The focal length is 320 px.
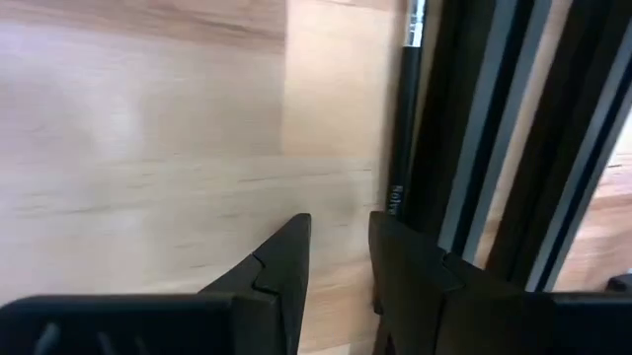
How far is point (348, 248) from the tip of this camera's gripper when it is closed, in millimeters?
12

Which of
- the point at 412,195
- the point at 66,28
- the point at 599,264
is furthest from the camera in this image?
the point at 599,264

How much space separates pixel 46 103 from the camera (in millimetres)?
73

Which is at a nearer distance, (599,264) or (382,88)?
(382,88)

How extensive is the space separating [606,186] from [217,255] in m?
0.18

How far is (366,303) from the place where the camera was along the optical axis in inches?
5.24

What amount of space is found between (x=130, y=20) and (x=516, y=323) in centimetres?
9.3

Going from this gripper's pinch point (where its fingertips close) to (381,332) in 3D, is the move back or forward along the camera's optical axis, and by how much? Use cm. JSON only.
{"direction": "forward", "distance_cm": 3.1}

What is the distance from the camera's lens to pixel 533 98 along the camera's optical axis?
0.380ft

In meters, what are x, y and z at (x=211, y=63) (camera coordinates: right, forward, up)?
(-0.026, 0.081, 0.029)

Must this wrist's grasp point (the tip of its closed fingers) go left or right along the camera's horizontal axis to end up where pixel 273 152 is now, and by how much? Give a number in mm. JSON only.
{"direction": "left", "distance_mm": 23}

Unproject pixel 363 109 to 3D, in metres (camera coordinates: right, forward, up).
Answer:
(0.015, 0.099, 0.021)

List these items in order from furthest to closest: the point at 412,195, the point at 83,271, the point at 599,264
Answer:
1. the point at 599,264
2. the point at 412,195
3. the point at 83,271

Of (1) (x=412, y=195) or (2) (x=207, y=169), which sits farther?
(1) (x=412, y=195)

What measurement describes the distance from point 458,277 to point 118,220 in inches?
3.42

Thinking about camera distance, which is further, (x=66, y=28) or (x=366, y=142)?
(x=366, y=142)

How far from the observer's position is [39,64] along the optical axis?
0.07 metres

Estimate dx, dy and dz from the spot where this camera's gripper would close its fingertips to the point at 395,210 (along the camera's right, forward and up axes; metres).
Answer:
(0.019, 0.007, 0.006)

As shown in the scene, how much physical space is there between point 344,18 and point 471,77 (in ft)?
0.14

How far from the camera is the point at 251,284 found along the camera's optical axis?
6.1 centimetres

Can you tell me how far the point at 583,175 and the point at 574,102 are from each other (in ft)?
0.09

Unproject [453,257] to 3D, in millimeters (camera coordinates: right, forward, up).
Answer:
(32, 73, -19)

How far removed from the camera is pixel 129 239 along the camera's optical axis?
91 millimetres

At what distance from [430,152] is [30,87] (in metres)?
0.11

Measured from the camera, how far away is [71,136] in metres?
0.08

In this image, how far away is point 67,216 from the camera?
0.275 feet

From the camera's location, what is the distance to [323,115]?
0.10 metres
